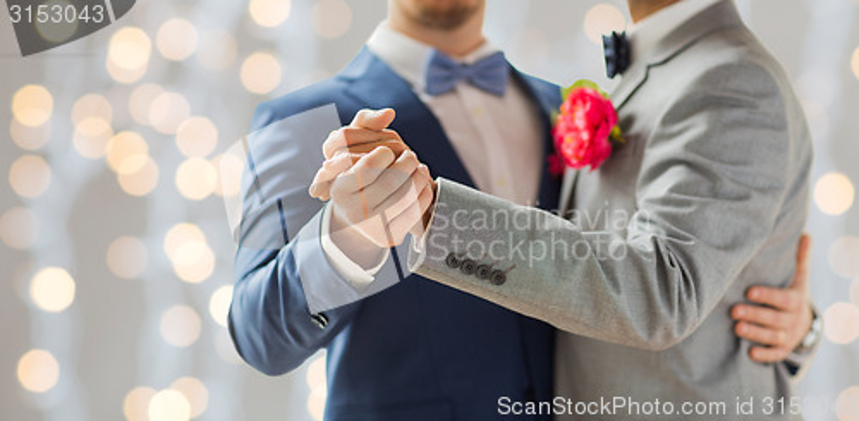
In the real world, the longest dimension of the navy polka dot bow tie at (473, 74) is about 0.11 m.
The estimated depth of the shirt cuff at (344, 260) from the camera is 1.53 m.
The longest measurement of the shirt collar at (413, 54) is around 0.17 m.
